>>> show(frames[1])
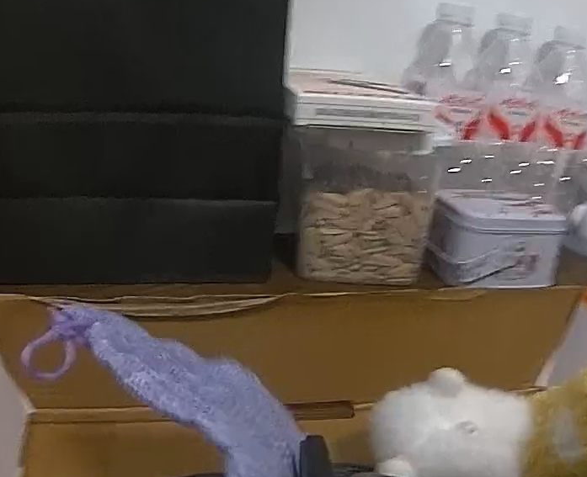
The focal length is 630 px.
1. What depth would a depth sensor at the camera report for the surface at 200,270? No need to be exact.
458 mm
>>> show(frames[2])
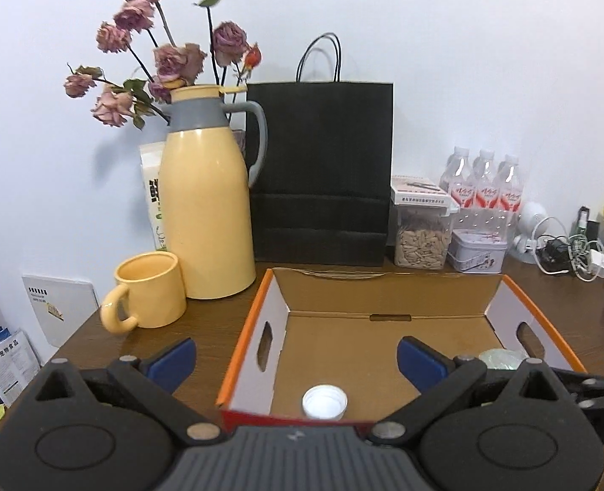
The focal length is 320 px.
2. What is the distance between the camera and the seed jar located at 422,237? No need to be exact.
527 mm
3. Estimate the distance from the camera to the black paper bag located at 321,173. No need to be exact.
528 mm
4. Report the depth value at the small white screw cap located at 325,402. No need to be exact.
259 mm
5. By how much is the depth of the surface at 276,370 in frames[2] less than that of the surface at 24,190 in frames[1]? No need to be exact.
104 mm
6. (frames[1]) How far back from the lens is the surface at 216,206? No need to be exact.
447 mm
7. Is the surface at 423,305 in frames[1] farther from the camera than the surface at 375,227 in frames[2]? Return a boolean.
False
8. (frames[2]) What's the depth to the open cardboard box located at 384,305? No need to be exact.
404 mm
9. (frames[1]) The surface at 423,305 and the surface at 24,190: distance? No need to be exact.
289 mm
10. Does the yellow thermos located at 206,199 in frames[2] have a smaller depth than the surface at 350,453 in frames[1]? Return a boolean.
False
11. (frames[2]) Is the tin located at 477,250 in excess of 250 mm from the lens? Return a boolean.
True
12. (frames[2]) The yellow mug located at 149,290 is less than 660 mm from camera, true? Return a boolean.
True
